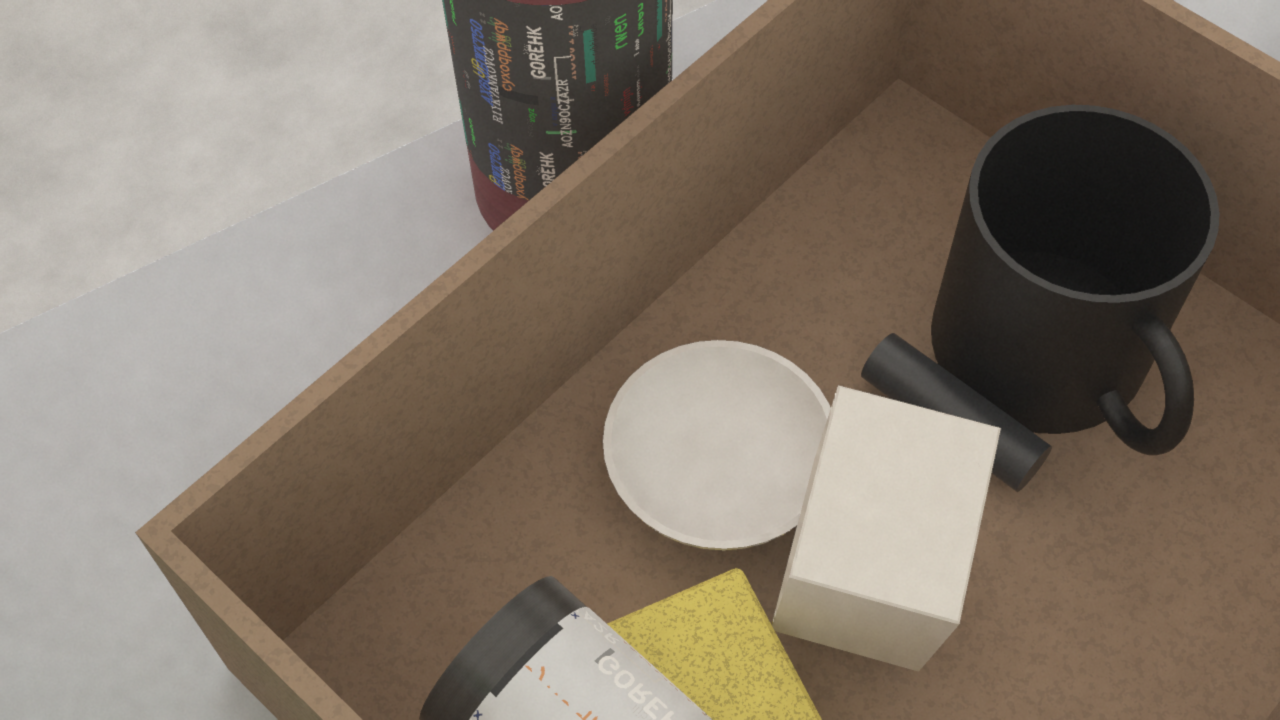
est. distance the mug at (1084, 235) to pixel (1257, 217) (cm):
6.7
the bowl at (715, 443) to the box at (887, 529) straight line (cm):
13.3
distance from camera to the mug at (1084, 235) (cm):
64.8
the cylinder at (954, 397) depth value (cm):
60.8
d_depth(pixel (439, 27), the bowl at (715, 443)) (cm):
48.3
the box at (887, 529) distance from lens (cm):
49.8
pixel (401, 714) range from camera (cm):
56.8
3D dist the cylinder at (954, 397) to pixel (896, 258) (cm):
8.5
